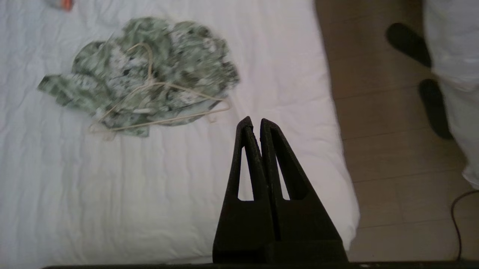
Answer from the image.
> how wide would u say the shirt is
approximately 25.9 centimeters
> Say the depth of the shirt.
approximately 62.6 centimeters
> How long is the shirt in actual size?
approximately 50.5 centimeters
